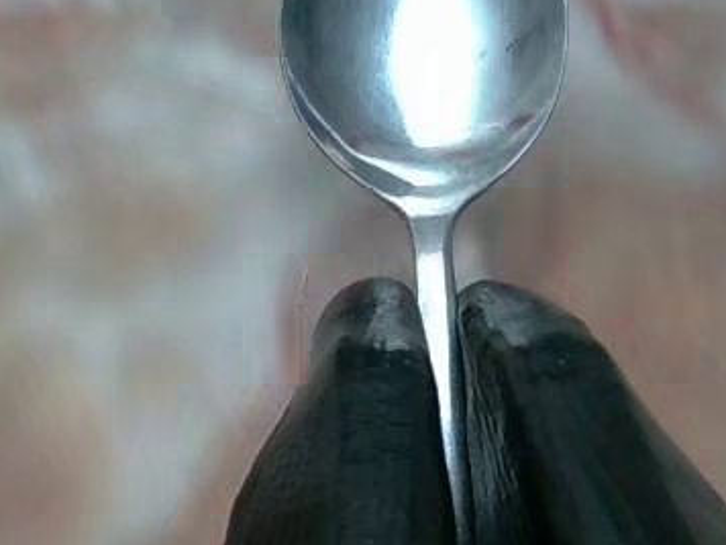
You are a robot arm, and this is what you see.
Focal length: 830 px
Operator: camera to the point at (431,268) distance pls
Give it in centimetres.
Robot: 12.3 cm
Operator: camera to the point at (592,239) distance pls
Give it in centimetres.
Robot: 13.2 cm
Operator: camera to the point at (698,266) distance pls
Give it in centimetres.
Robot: 13.4 cm
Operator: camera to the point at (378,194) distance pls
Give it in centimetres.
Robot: 12.7 cm
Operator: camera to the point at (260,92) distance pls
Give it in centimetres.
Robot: 16.2 cm
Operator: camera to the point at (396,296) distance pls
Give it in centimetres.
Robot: 10.2 cm
